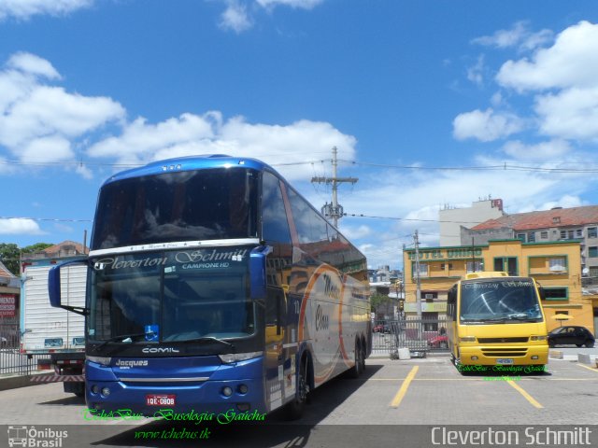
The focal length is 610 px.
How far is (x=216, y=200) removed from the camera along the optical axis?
27.9 feet

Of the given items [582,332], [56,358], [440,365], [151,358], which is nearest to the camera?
[151,358]

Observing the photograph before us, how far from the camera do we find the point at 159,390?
800cm

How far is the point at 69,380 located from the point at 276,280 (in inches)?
253

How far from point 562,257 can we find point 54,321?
55.5 metres

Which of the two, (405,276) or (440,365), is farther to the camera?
(405,276)

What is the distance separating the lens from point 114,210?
891 centimetres

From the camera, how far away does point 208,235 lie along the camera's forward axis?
8328 mm

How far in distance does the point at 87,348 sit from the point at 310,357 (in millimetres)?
4050

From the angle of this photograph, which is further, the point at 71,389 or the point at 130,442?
the point at 71,389

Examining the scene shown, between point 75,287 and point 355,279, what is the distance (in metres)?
8.04

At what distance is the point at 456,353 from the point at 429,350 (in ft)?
28.6

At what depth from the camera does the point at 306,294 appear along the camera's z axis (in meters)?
11.0

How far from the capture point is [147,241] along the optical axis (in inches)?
335

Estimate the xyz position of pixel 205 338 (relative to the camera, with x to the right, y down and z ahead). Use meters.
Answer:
(-1.21, 1.47, 7.89)

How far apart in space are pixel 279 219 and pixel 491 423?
4.53m

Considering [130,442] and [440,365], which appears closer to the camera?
[130,442]

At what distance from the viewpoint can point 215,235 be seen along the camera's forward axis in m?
8.32

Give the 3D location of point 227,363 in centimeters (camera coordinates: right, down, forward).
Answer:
(-92, 179, 787)

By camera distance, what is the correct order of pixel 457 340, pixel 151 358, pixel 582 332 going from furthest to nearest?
pixel 582 332
pixel 457 340
pixel 151 358

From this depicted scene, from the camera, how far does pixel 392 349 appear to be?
26359 millimetres

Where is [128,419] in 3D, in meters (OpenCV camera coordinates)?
(-2.99, 3.43, 10.74)

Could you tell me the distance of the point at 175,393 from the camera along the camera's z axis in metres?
7.92
